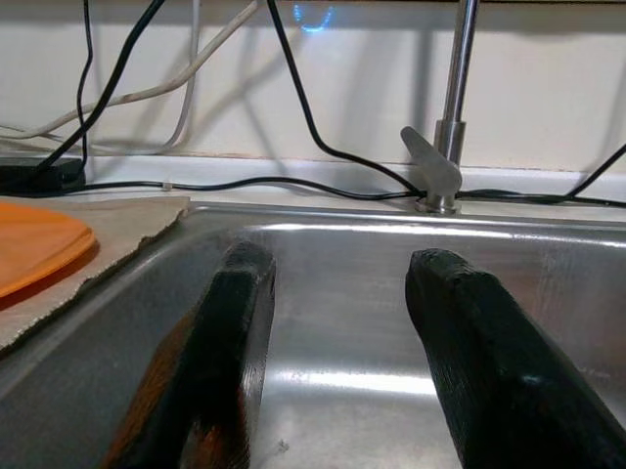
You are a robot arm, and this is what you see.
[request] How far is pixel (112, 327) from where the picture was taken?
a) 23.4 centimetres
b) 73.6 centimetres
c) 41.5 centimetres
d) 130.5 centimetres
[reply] a
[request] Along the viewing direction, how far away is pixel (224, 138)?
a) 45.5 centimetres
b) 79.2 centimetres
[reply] a
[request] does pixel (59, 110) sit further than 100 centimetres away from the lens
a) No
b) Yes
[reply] a
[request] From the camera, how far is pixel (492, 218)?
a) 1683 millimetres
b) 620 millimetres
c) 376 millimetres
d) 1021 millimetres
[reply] c
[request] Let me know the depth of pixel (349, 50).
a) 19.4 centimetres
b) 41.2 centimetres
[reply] b
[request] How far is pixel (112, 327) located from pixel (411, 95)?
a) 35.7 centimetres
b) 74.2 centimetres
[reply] a
